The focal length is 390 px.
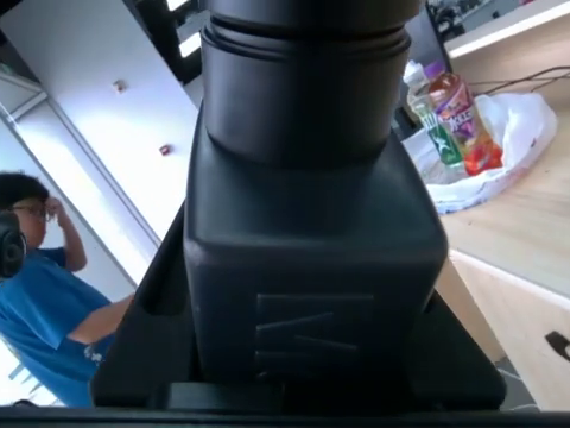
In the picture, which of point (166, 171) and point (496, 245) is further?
point (166, 171)

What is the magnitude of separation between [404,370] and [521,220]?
0.55 m

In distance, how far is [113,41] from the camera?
286.3cm

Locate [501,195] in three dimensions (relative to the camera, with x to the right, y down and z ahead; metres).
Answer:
(0.324, -0.027, 0.626)

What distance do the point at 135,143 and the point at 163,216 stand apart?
0.61 m

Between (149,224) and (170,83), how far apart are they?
3.593ft

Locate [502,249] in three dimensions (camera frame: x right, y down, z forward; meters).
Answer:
(0.271, 0.044, 0.521)

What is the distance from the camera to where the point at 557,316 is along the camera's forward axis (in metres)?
0.47

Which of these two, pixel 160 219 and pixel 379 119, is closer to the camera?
pixel 379 119

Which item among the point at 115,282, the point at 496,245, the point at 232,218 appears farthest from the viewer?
the point at 115,282

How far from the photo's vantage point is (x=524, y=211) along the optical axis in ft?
1.84

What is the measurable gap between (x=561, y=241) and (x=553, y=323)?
10.1 cm

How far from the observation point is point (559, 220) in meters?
0.50

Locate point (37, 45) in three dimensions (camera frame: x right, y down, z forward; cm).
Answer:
(-184.6, -125.8, 279.0)

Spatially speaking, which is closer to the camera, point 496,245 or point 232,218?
point 232,218

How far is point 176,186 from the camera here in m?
3.02

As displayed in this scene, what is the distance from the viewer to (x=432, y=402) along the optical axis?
6.9cm

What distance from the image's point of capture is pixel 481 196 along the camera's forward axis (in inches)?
25.50

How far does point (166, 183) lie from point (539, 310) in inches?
110.58

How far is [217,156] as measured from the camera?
0.213 ft

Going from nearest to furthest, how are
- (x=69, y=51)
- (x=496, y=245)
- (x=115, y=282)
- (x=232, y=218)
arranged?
1. (x=232, y=218)
2. (x=496, y=245)
3. (x=115, y=282)
4. (x=69, y=51)

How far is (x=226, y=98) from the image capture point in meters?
0.06
